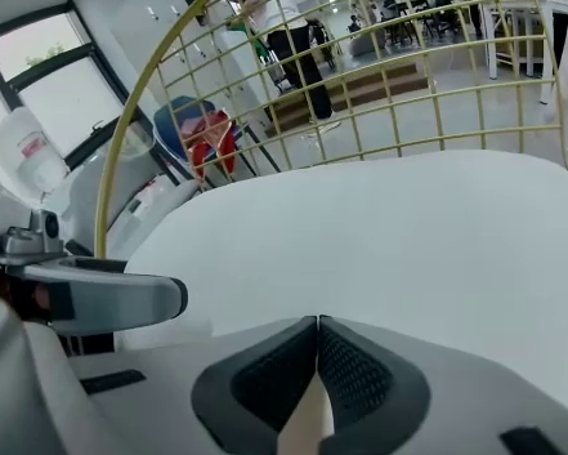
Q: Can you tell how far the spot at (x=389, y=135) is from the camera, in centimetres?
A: Approx. 105.7cm.
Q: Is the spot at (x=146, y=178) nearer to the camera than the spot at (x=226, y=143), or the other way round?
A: The spot at (x=146, y=178).
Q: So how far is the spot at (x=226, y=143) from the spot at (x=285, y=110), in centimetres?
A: Approx. 142.2cm.
